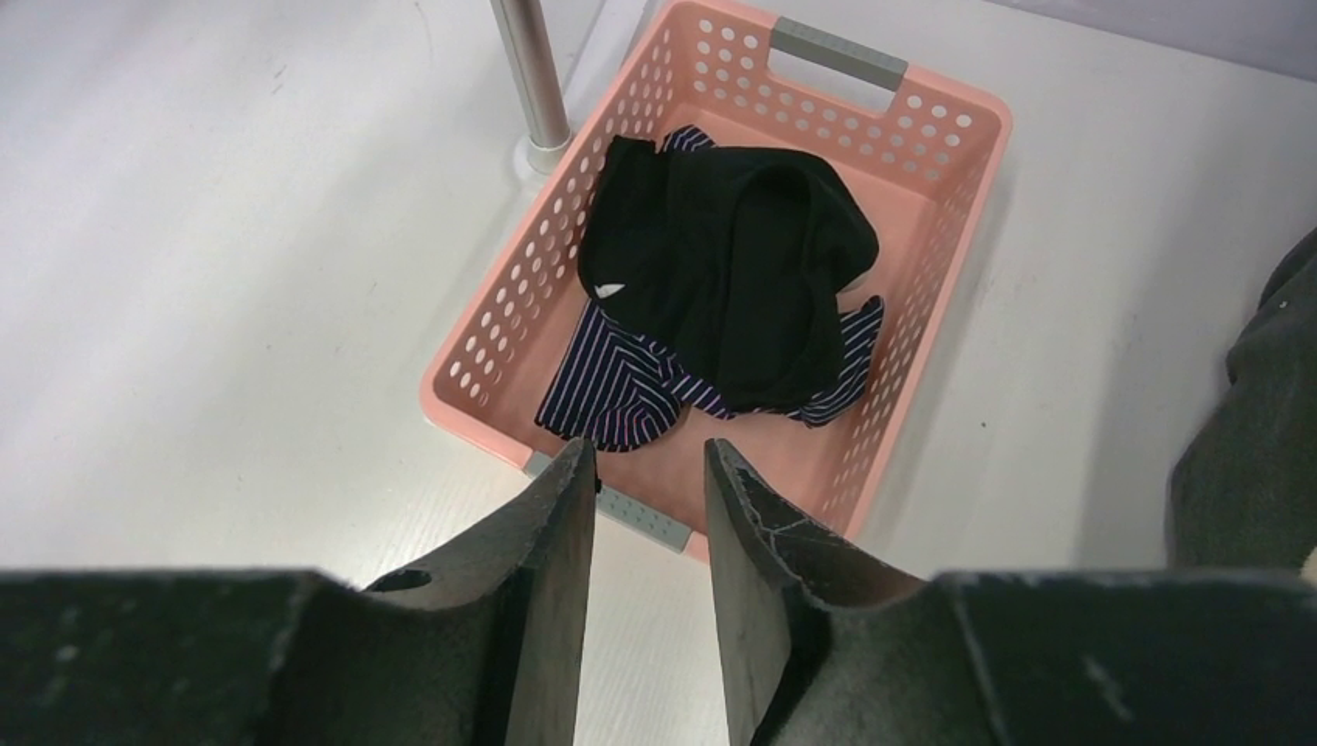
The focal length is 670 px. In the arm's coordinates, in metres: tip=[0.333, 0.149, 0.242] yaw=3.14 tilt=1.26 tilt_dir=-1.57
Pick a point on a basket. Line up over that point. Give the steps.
Basket: at (912, 156)
Where the gripper would land: (653, 542)
Error right in the image ≈ 0.162 m
Error up in the image ≈ 0.239 m
Image right, in the arm's axes = (cos(yaw), sin(yaw)) = (cos(3.14), sin(3.14)) = (-1.000, 0.002)
Image up, in the arm's axes = (-sin(yaw), cos(yaw)) = (-0.002, -1.000)
Move = error right * image right + error up * image up = 0.162 * (-1.000, 0.002) + 0.239 * (-0.002, -1.000) = (-0.162, -0.239) m
Target = tip + move = (0.333, 0.149) + (-0.162, -0.239) = (0.171, -0.090) m
Distance to move = sqrt((-0.162)^2 + (-0.239)^2) = 0.289 m
Already lined up (within 0.02 m)? 0.289 >= 0.02, so no
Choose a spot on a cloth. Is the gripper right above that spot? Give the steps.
Cloth: at (729, 240)
Where the gripper would land: (653, 542)
Error right in the image ≈ 0.035 m
Error up in the image ≈ 0.126 m
Image right, in the arm's axes = (cos(yaw), sin(yaw)) = (cos(3.14), sin(3.14)) = (-1.000, 0.002)
Image up, in the arm's axes = (-sin(yaw), cos(yaw)) = (-0.002, -1.000)
Move = error right * image right + error up * image up = 0.035 * (-1.000, 0.002) + 0.126 * (-0.002, -1.000) = (-0.035, -0.126) m
Target = tip + move = (0.333, 0.149) + (-0.035, -0.126) = (0.298, 0.023) m
Distance to move = sqrt((-0.035)^2 + (-0.126)^2) = 0.131 m
Lined up (within 0.02 m)? 0.131 >= 0.02, so no
